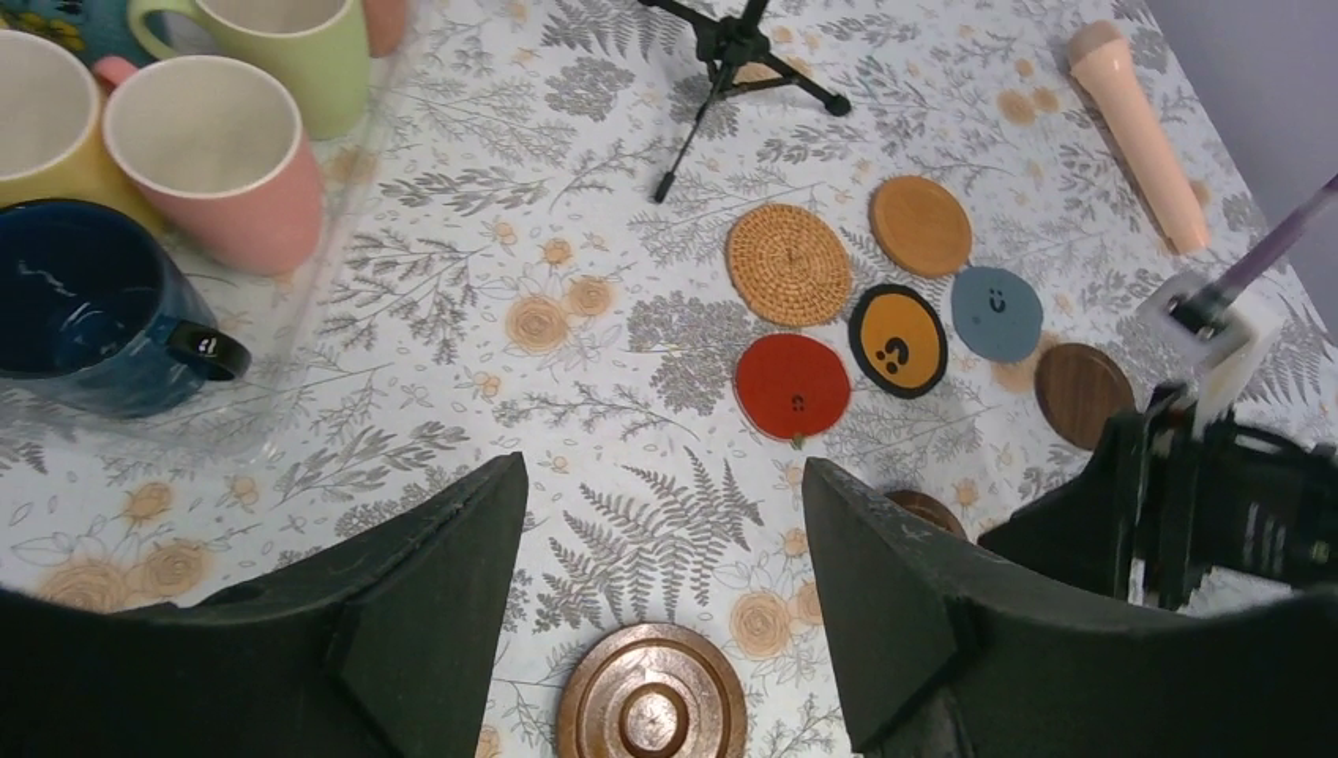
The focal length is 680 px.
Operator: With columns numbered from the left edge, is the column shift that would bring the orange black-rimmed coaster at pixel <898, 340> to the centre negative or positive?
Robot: negative
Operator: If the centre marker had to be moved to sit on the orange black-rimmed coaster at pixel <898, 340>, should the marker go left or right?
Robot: right
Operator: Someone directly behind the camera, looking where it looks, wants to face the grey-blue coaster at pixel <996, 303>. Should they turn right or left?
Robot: right
